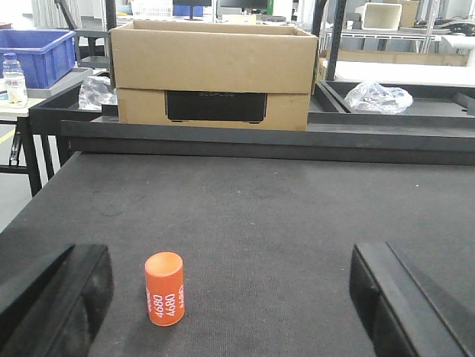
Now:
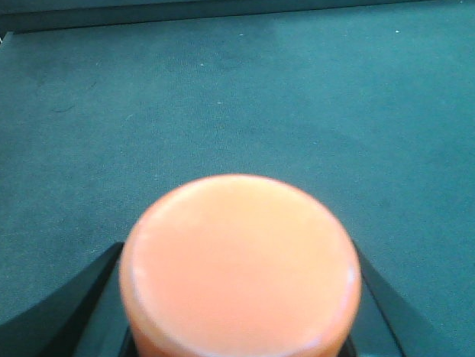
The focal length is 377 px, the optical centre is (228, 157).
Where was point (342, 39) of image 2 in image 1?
[366, 186]
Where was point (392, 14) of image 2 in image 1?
[412, 172]
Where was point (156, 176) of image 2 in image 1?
[187, 280]
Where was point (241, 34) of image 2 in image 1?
[275, 173]
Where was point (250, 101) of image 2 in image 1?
[280, 225]
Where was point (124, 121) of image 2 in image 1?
[164, 229]
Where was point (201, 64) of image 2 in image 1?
[238, 191]
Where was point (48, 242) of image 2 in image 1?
hidden
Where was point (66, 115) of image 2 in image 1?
[114, 219]
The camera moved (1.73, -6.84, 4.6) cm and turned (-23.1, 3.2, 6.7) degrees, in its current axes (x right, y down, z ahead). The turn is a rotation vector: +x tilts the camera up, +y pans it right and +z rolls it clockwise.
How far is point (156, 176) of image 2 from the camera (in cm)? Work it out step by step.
Match in image 1: (187, 280)
Lens distortion: small
Without the rotation = (187, 280) rotated by (23.1, -3.2, -6.7) degrees = (173, 129)
Shift in y = 129 - 176 = -47 px
Pixels from centre = 129 - 157 = -28 px
Depth = (focal length * move down - pixels from centre * move ahead) / shift = (377 * (-6.84) - (-28) * 4.6) / (-47) = (-2578.68 - (-128.8)) / (-47) = -2449.88 / (-47) = 52.1 cm
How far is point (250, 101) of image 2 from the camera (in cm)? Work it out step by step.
Match in image 1: (280, 225)
Lens distortion: small
Without the rotation = (280, 225) rotated by (23.1, -3.2, -6.7) degrees = (258, 66)
Shift in y = 66 - 101 = -35 px
Pixels from centre = 66 - 157 = -91 px
Depth = (focal length * move down - pixels from centre * move ahead) / shift = (377 * (-6.84) - (-91) * 4.6) / (-35) = (-2578.68 - (-418.6)) / (-35) = -2160.08 / (-35) = 61.7 cm
